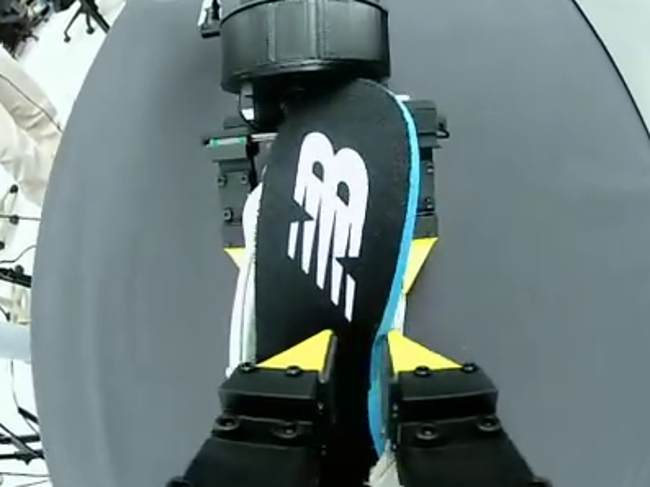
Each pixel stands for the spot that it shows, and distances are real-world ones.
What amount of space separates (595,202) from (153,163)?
0.389 meters

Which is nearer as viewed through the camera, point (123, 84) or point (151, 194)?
point (151, 194)

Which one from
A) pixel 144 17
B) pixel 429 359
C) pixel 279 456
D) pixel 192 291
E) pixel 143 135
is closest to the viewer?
pixel 279 456

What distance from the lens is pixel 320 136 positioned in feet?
0.375

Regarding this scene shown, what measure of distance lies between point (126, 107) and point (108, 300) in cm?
21.7

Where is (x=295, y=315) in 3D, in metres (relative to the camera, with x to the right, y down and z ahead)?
(-0.011, 0.026, 0.124)

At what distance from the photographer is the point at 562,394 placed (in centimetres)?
18.1

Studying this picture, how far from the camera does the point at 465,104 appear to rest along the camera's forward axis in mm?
246

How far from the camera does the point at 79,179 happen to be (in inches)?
12.53

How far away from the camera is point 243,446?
0.219ft

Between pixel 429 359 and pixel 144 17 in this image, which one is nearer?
pixel 429 359

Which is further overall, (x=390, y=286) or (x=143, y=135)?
(x=143, y=135)

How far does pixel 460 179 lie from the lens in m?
0.233

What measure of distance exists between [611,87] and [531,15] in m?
0.117

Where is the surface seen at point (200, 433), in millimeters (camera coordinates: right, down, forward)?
(-99, 149, 226)

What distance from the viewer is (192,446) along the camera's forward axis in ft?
0.738

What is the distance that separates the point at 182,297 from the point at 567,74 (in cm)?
39.2

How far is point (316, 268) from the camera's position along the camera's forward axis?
119mm

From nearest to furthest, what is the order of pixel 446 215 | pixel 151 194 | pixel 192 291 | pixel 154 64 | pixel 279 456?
1. pixel 279 456
2. pixel 446 215
3. pixel 192 291
4. pixel 151 194
5. pixel 154 64

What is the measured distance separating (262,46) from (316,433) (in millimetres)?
111

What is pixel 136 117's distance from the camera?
320 millimetres

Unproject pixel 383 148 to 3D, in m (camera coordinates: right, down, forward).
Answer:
(0.018, -0.029, 0.100)

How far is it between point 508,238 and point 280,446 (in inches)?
8.19
